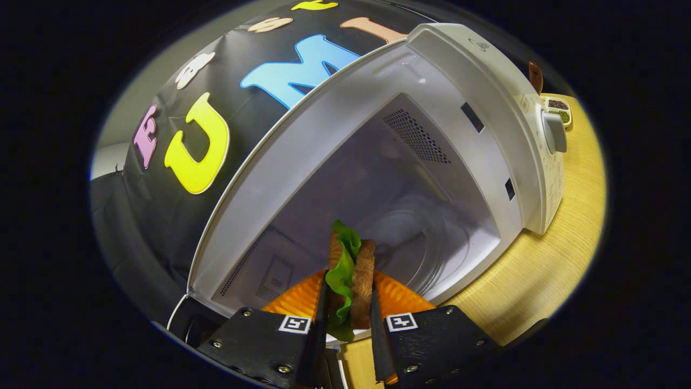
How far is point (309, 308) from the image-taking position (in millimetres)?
78

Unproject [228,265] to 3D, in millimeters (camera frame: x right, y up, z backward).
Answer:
(-83, -53, -91)

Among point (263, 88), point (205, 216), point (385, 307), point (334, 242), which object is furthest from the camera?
point (205, 216)

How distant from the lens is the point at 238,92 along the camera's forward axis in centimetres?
34.8

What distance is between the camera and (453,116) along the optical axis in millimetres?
75

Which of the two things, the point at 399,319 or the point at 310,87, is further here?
the point at 310,87

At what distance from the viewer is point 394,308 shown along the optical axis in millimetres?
76

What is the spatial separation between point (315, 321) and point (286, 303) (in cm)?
2.4

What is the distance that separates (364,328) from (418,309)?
1.50 inches

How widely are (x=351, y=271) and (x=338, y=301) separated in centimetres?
2.6

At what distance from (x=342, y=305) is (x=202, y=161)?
0.557 m

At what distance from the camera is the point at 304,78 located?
1.167 feet

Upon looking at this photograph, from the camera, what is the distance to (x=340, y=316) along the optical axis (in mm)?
84

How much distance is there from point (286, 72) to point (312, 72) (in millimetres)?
77

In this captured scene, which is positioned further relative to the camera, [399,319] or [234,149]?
[234,149]

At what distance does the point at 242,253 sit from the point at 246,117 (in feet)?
1.496

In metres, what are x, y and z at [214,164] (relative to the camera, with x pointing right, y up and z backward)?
(-0.380, 0.110, -0.383)

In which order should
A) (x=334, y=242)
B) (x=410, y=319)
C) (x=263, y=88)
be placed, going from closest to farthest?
(x=410, y=319)
(x=334, y=242)
(x=263, y=88)

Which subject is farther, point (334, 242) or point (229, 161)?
point (229, 161)

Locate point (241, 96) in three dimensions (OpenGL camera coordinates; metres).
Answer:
(-0.308, 0.339, -0.352)

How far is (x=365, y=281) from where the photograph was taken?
102 millimetres

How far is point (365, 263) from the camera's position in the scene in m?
0.114

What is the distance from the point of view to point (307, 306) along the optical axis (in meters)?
0.080
